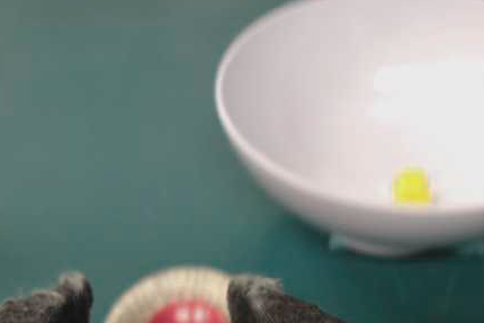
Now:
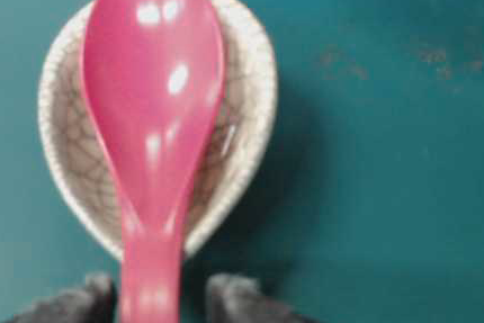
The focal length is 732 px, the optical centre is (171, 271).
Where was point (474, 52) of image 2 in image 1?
out of view
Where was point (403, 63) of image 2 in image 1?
out of view
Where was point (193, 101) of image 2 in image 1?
out of view
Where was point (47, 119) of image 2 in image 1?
out of view
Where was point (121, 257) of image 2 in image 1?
out of view
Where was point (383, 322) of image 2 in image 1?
out of view
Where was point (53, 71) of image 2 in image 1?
out of view
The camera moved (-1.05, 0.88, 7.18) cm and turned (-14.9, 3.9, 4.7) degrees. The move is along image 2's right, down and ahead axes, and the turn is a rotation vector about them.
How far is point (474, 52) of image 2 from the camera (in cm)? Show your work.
Same point in image 1: out of view, so can't triangulate
Estimated depth ≈ 22.8 cm
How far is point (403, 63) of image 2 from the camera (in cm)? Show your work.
Same point in image 1: out of view, so can't triangulate
Estimated depth ≈ 22.9 cm
